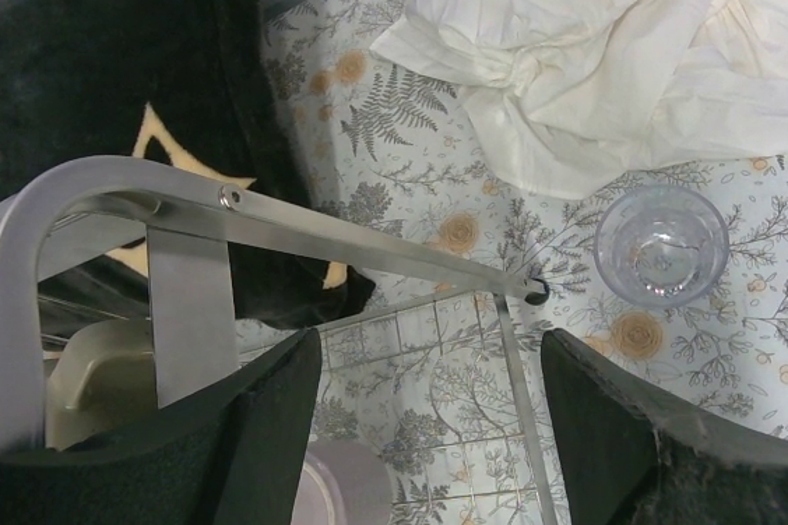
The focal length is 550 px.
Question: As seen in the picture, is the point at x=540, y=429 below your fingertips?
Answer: yes

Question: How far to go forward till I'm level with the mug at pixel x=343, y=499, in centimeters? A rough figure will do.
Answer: approx. 4 cm

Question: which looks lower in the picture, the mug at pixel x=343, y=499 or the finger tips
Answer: the mug at pixel x=343, y=499

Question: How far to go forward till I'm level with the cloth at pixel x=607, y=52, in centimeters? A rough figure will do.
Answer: approx. 32 cm

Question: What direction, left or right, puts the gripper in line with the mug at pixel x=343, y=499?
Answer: left

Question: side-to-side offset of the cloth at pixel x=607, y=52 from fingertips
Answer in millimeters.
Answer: right 134 mm

